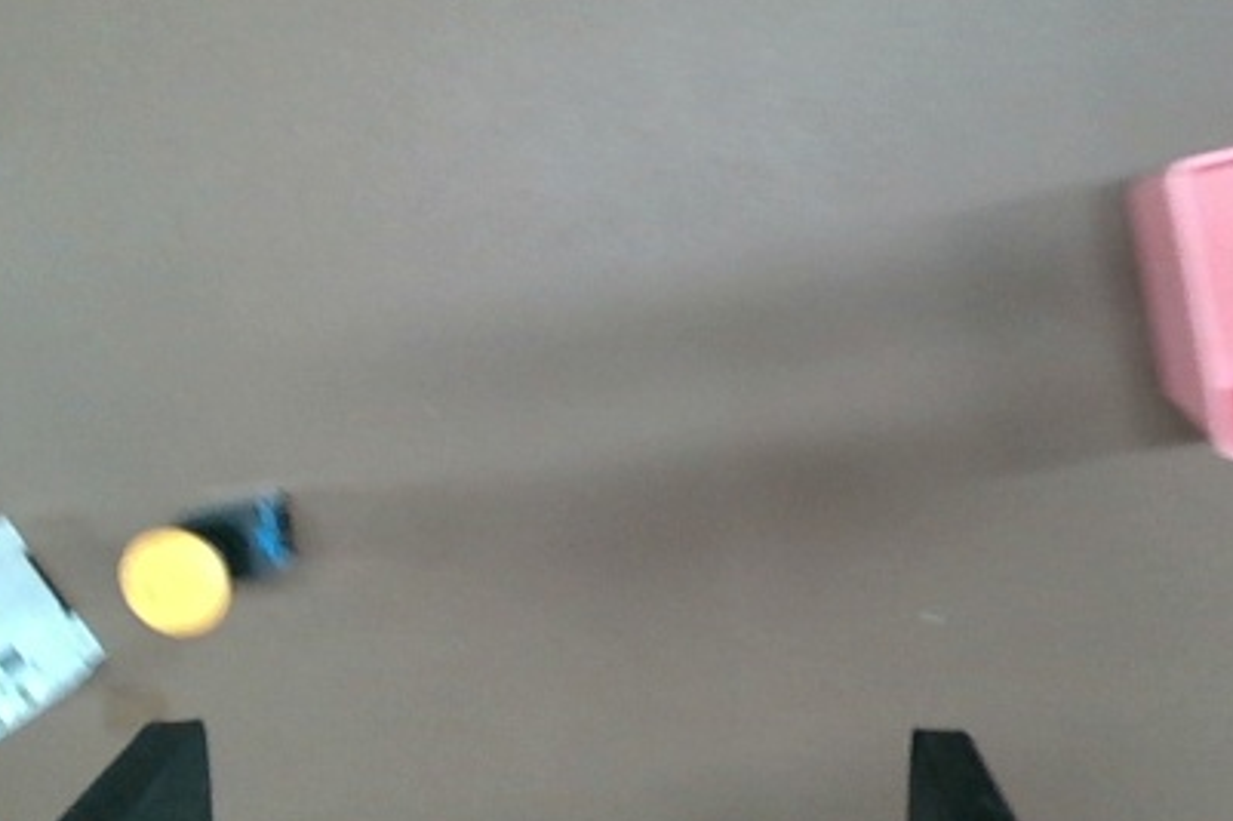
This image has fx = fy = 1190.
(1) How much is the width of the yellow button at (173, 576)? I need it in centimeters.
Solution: Somewhere near 4.1 cm.
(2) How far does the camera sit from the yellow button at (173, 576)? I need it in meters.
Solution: Somewhere near 0.441 m.
